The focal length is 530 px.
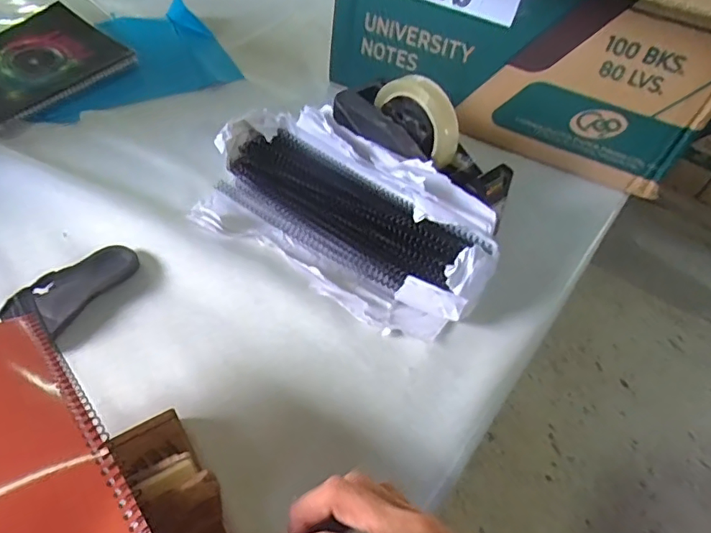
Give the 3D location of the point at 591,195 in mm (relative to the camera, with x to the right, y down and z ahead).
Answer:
(276, -83, 649)

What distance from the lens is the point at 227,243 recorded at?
1.709 ft

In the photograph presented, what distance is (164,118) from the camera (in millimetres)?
654

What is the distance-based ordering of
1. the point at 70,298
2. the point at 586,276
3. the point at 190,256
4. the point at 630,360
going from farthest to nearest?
the point at 586,276, the point at 630,360, the point at 190,256, the point at 70,298

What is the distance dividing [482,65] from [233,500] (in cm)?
52.5

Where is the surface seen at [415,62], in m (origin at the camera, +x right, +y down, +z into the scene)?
(0.072, -0.249, 0.654)

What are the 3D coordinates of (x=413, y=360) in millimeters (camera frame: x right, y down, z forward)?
(50, 82, 465)

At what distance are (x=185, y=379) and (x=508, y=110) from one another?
47.7cm

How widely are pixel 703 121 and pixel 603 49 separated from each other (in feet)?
0.41

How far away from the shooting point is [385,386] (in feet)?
1.48

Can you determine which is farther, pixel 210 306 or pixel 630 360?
pixel 630 360

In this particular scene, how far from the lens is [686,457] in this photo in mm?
1357

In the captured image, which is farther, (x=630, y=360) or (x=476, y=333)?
(x=630, y=360)

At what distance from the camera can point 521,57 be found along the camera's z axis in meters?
0.60

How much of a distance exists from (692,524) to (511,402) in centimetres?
44.6

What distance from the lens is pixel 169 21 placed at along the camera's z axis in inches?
30.02

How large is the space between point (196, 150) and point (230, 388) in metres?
0.31

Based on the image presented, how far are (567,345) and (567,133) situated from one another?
0.97m

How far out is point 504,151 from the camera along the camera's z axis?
658 millimetres

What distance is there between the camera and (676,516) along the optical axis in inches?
49.12

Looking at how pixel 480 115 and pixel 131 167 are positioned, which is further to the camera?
pixel 480 115

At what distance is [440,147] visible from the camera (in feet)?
1.75

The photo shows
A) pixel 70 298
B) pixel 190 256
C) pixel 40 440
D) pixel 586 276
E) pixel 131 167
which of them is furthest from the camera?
pixel 586 276
